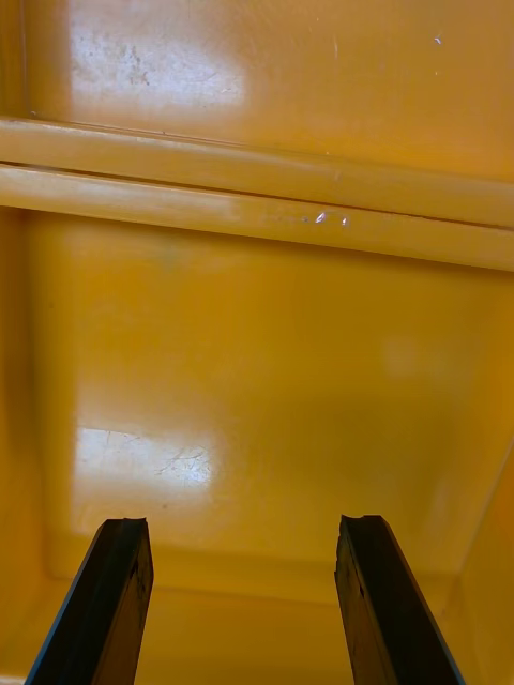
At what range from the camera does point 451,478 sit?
0.274 m

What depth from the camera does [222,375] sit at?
0.253 m

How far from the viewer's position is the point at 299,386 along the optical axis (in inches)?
10.02

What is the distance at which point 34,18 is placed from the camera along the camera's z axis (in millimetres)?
195

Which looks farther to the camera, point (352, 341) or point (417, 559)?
point (417, 559)

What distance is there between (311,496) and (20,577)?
0.204 metres

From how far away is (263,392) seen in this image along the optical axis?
10.10 inches

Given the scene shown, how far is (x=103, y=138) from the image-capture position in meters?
0.153

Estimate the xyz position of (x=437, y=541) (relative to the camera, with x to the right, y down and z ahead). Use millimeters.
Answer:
(134, 147, 293)

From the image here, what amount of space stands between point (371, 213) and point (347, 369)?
114mm

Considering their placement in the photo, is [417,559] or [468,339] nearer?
[468,339]

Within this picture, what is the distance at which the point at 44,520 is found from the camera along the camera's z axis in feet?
0.967

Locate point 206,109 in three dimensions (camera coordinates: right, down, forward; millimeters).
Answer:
(-20, -109, 206)

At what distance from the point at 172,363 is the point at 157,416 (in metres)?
0.039

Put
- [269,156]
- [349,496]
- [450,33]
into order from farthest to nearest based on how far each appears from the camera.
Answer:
1. [349,496]
2. [450,33]
3. [269,156]

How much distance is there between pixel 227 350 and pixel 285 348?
34mm

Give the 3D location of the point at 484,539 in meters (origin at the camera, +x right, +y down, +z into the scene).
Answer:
(0.161, 0.141, 0.283)

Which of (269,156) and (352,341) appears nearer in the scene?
(269,156)

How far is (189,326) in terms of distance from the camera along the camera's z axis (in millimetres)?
243

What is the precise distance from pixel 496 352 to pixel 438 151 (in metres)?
0.119

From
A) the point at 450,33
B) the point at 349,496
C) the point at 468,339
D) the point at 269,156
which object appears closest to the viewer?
the point at 269,156

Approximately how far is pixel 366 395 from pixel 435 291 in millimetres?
72

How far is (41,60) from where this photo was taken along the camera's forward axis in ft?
0.659
